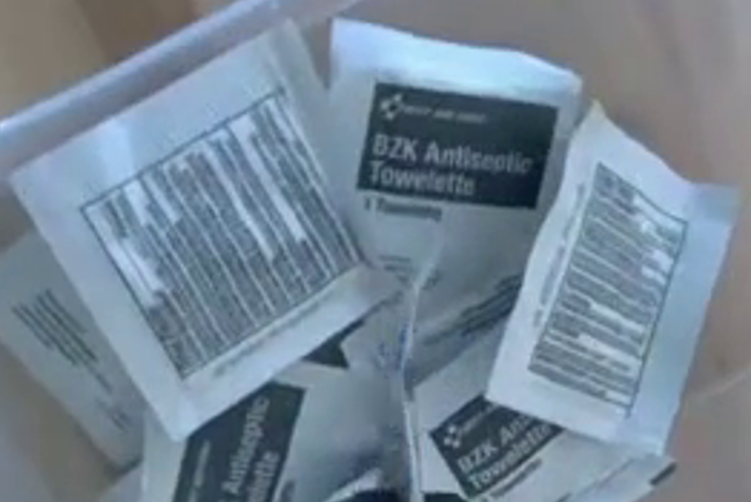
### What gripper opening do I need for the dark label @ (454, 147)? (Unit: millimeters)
19mm

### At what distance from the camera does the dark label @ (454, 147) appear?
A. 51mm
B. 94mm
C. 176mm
C

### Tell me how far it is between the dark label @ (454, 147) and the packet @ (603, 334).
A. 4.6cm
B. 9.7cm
A

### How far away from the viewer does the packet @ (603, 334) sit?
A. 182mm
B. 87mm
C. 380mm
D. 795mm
A

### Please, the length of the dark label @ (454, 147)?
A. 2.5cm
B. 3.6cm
B

